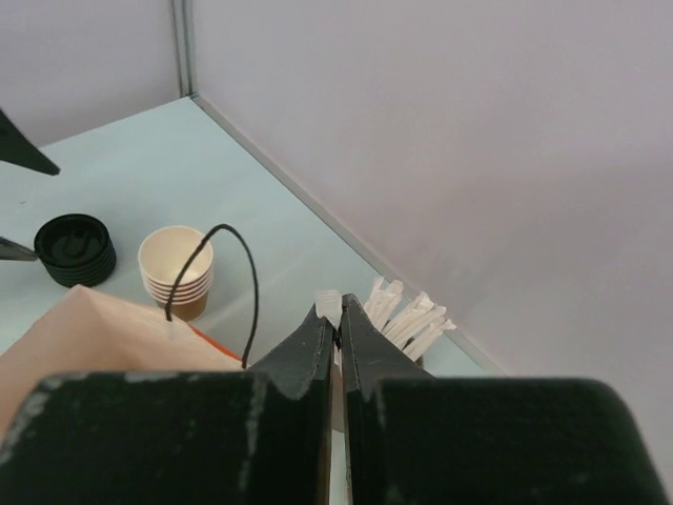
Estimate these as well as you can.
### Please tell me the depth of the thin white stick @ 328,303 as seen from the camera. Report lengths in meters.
0.13 meters

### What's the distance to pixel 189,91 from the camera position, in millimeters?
911 millimeters

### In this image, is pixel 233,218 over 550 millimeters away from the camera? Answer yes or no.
Yes

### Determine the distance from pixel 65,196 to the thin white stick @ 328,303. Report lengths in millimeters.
724 millimeters

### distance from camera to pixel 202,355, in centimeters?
36 centimeters

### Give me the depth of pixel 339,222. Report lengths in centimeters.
79 centimeters

